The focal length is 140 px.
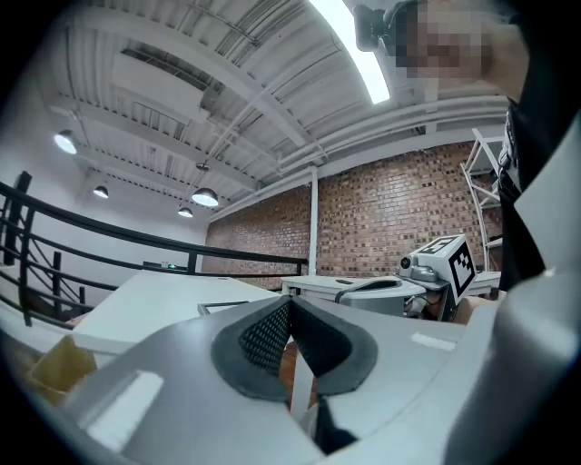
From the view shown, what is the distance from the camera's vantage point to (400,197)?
4.850 feet

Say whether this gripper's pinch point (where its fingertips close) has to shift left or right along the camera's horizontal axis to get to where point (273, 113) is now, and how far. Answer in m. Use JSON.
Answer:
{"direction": "left", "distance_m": 0.222}

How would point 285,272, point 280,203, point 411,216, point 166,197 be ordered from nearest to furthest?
point 411,216 → point 285,272 → point 280,203 → point 166,197

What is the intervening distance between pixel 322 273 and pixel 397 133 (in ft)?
8.221

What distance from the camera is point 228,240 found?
412.2cm

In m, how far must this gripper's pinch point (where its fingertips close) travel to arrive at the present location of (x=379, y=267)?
1.805

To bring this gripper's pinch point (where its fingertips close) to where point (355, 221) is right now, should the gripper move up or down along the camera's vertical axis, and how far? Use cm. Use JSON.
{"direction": "up", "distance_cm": 18.0}

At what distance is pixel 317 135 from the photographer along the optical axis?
208.0 cm

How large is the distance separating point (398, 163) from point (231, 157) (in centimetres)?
316.7

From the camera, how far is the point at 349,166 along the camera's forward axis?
2046 mm

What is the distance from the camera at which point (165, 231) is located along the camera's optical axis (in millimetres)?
4158

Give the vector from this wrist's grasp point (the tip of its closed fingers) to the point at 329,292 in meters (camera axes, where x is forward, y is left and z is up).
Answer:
(0.895, -0.308, -0.445)

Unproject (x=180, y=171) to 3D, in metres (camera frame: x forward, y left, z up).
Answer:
(3.022, 3.045, 1.634)

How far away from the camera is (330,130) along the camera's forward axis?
6.366 ft

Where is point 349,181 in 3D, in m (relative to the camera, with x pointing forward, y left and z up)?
(2.007, -0.951, 0.778)

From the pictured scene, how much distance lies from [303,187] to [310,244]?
1163mm

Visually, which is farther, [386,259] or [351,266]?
[351,266]

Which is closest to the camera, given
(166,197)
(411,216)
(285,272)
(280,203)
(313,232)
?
(411,216)

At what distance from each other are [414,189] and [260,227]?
2.969m

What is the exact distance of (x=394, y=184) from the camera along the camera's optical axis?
1.555 meters

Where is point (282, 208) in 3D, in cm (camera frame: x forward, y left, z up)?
(287.3, 15.5, 46.0)

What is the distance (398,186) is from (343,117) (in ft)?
4.330

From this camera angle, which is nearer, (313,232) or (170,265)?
(313,232)

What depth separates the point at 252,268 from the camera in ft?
9.948

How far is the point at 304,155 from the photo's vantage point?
2381 millimetres

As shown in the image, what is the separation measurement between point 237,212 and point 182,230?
9.052 feet

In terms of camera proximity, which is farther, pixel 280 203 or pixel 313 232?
pixel 280 203
